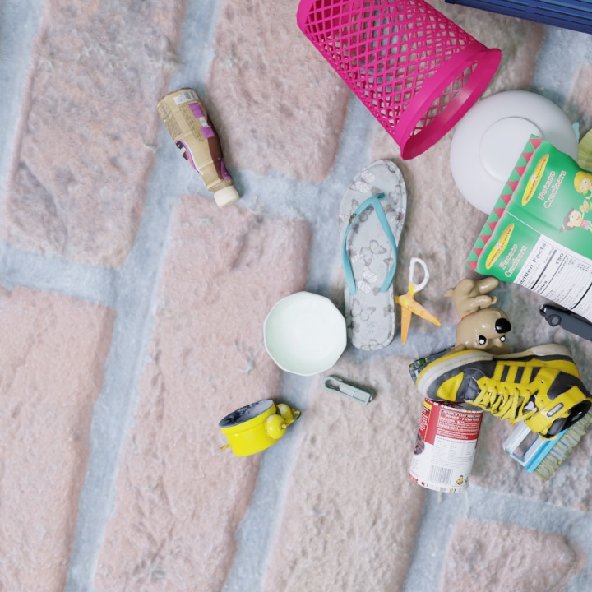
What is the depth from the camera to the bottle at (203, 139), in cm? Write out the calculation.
Opposite edges: (172, 91), (231, 203)
Physical span across the line of sight: about 17.7 cm
Span in the image = sqrt((231 - 172)^2 + (203 - 91)^2) = 127 px
Focal length: about 750 px
Distance from the camera = focal length * physical span / span in the image = 750 * 17.7 / 127 = 104.5 cm
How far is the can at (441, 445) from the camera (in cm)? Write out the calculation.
Opposite edges: (454, 403), (436, 491)
Physical span across the line of sight: about 12.6 cm
Span in the image = sqrt((454 - 436)^2 + (491 - 403)^2) = 90 px
Distance from the camera = focal length * physical span / span in the image = 750 * 12.6 / 90 = 105.0 cm
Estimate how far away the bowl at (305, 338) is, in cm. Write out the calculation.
Opposite edges: (305, 291), (305, 376)
Physical span across the line of sight: about 12.0 cm
Span in the image = 376 - 291 = 85 px
Distance from the camera = focal length * physical span / span in the image = 750 * 12.0 / 85 = 105.9 cm
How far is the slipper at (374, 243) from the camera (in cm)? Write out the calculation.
Opposite edges: (377, 160), (360, 350)
Physical span across the line of sight: about 26.4 cm
Span in the image = sqrt((377 - 360)^2 + (350 - 160)^2) = 191 px
Distance from the camera = focal length * physical span / span in the image = 750 * 26.4 / 191 = 103.7 cm
